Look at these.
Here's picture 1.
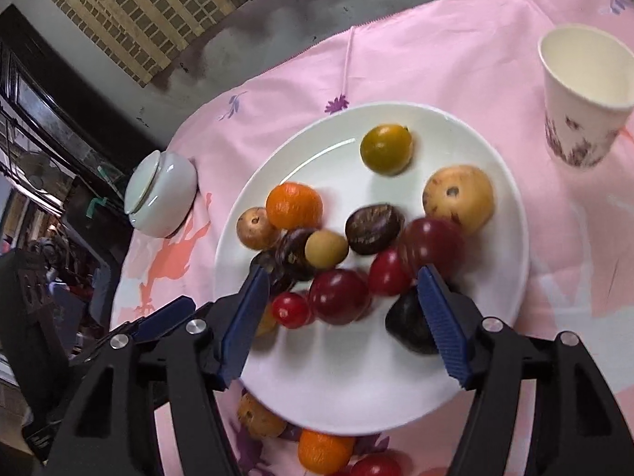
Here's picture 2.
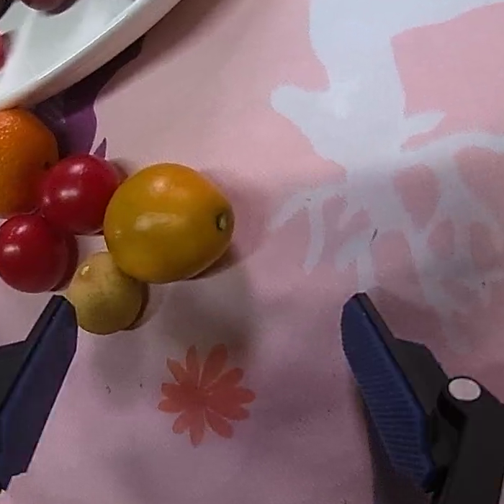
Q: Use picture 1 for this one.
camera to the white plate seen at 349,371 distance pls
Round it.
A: 17 cm
